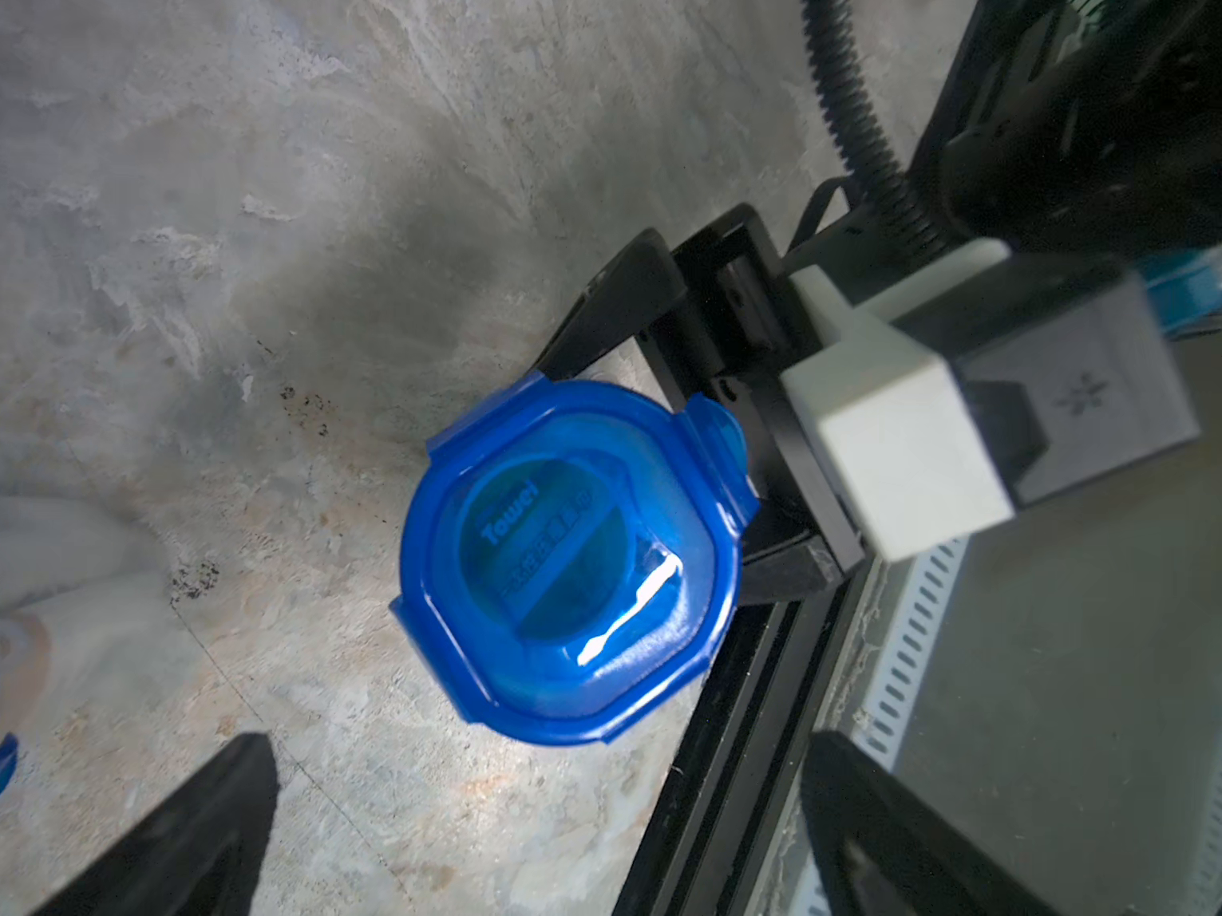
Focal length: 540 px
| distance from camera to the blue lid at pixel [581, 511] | 140 millimeters |
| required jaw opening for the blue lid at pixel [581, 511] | 87 millimeters |
